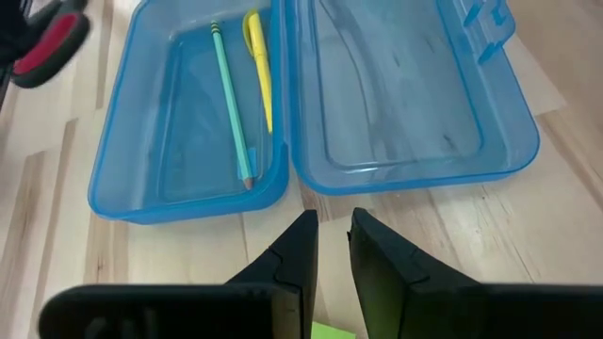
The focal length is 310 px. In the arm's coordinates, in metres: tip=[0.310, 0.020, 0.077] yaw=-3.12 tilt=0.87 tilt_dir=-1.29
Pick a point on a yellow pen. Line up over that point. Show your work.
Yellow pen: at (252, 24)
Where the gripper would land: (359, 264)
Offset right in the image ≈ -0.073 m
Offset up in the image ≈ 0.202 m
Image right, in the arm's axes = (cos(yaw), sin(yaw)) = (cos(-3.12), sin(-3.12)) = (-1.000, -0.022)
Image up, in the arm's axes = (-sin(yaw), cos(yaw)) = (0.022, -1.000)
Move = offset right × image right + offset up × image up = -0.073 × (-1.000, -0.022) + 0.202 × (0.022, -1.000) = (0.077, -0.200) m
New position = tip + move = (0.310, 0.020) + (0.077, -0.200) = (0.387, -0.180) m
Length of the move = √(0.077² + (-0.200)²) = 0.214 m
Already lined up (within 0.02 m)? 0.214 ≥ 0.02, so no
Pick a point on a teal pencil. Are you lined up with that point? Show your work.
Teal pencil: at (227, 83)
Where the gripper would land: (359, 264)
Offset right in the image ≈ -0.095 m
Offset up in the image ≈ 0.149 m
Image right, in the arm's axes = (cos(yaw), sin(yaw)) = (cos(-3.12), sin(-3.12)) = (-1.000, -0.022)
Image up, in the arm's axes = (-sin(yaw), cos(yaw)) = (0.022, -1.000)
Move = offset right × image right + offset up × image up = -0.095 × (-1.000, -0.022) + 0.149 × (0.022, -1.000) = (0.098, -0.147) m
New position = tip + move = (0.310, 0.020) + (0.098, -0.147) = (0.408, -0.127) m
Length of the move = √(0.098² + (-0.147)²) = 0.177 m
Lined up (within 0.02 m)? 0.177 ≥ 0.02, so no
